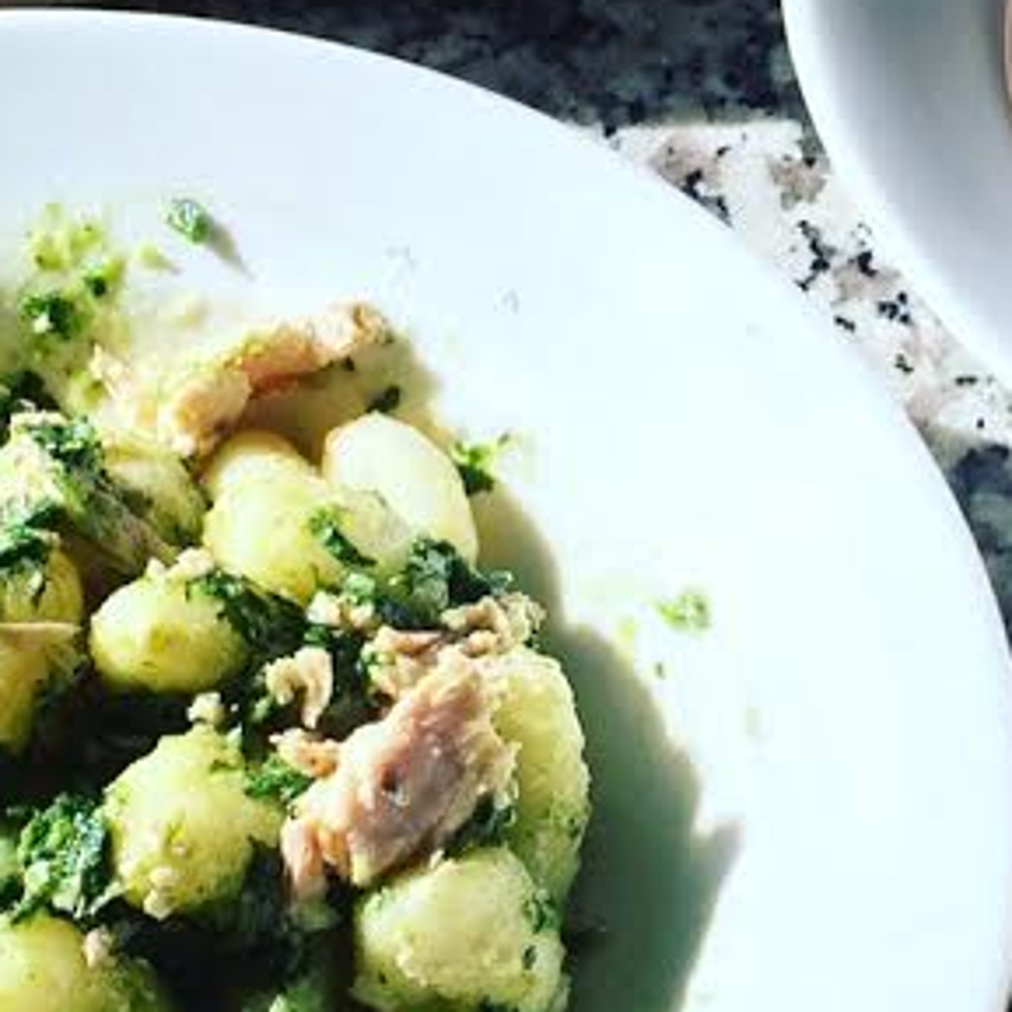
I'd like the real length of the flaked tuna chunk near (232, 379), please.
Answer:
That's around 38 millimetres.
